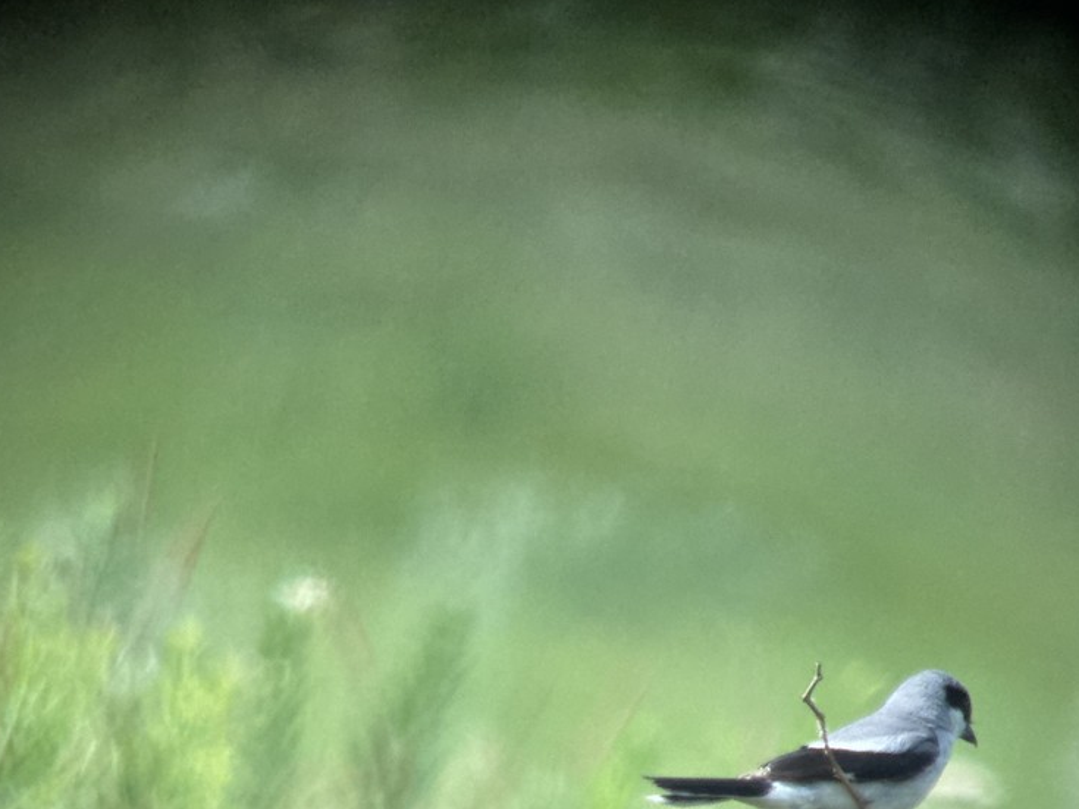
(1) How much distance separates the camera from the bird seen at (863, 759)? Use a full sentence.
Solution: From the lens, the bird seen at (863, 759) is about 5.5ft away.
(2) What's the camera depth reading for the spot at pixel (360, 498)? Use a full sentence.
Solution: In camera coordinates, the spot at pixel (360, 498) has a depth of 6.2ft.
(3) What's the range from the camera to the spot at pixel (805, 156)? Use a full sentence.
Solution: The distance from the camera to the spot at pixel (805, 156) is 5.8ft.
